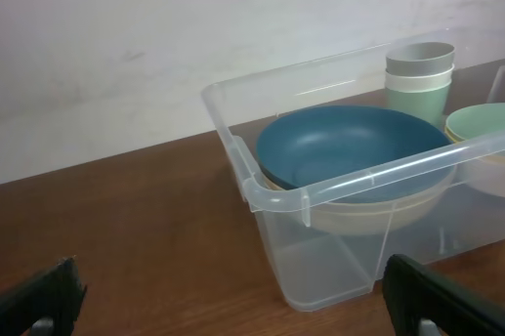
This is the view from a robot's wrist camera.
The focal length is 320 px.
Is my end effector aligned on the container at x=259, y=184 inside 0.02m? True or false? false
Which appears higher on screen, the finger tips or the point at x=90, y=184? the point at x=90, y=184
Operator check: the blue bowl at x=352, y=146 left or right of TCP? right
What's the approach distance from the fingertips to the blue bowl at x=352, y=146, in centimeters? 30.9cm
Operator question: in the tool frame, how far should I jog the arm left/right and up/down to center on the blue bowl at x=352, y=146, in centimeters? 15.3cm right, 9.3cm down
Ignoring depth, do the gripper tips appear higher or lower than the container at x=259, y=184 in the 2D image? lower
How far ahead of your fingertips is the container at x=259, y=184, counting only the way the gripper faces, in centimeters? 10.5cm
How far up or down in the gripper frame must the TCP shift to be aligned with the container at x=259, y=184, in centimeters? 3.0cm down
